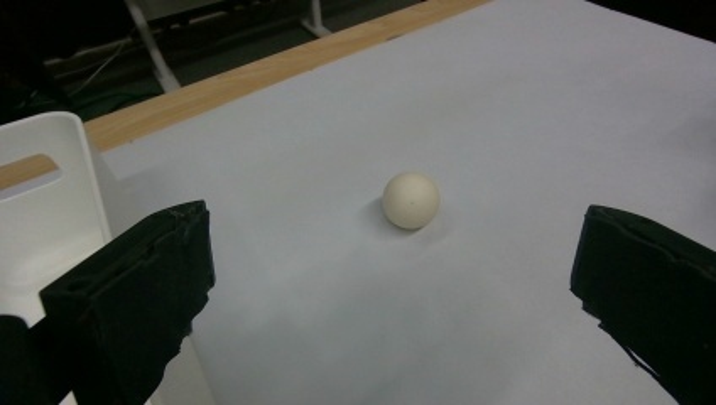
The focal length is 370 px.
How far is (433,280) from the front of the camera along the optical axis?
0.239 meters

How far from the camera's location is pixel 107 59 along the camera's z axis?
66.16 inches

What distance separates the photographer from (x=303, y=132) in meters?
0.342

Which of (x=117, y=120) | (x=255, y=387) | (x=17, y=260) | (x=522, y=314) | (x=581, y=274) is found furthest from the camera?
(x=117, y=120)

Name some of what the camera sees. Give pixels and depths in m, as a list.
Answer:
- small white ball (411, 199): 0.243 m

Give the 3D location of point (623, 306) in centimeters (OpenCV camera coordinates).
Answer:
(4.9, 1.9, 6.6)

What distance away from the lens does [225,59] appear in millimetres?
1703

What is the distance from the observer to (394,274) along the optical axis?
24.3cm

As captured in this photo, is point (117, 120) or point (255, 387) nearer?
point (255, 387)

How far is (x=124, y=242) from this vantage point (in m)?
0.069

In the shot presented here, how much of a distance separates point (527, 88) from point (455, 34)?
136 mm

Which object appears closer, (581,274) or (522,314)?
(581,274)

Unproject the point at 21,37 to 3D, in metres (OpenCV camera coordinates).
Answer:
(-1.144, -0.560, 1.239)

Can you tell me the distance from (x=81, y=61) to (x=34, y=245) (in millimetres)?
1909

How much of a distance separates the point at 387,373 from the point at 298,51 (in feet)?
1.367

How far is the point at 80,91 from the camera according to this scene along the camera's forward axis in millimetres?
1527

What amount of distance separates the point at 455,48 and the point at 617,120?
19.5cm

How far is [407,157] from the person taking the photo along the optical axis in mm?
317
